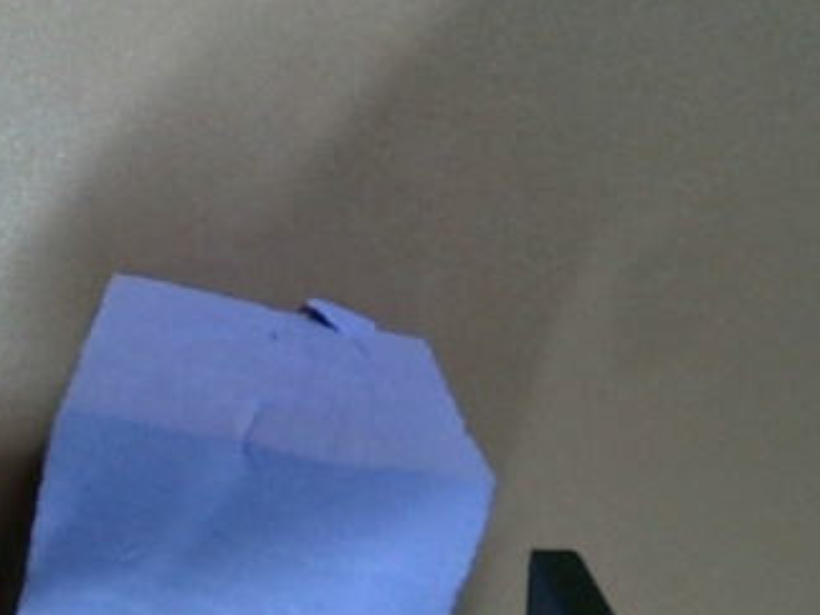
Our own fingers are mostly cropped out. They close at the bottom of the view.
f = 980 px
Operator question: how far should I jog the arm left/right and up/down to center on the purple-blue block located at 269,489 (m)? Answer in a sentence. To center the purple-blue block located at 269,489 on the tool axis, the gripper moves 0.006 m to the right and 0.028 m up.
